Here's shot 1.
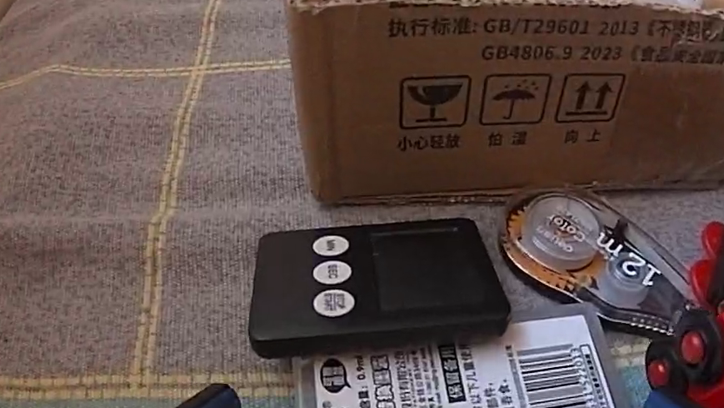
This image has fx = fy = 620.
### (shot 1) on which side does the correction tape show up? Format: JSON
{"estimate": "right"}

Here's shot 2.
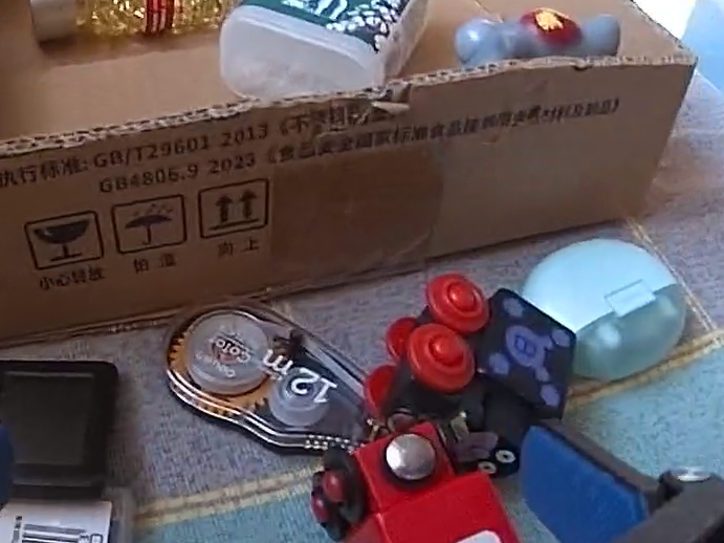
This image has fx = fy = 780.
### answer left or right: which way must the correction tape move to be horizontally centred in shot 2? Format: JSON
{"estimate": "right"}

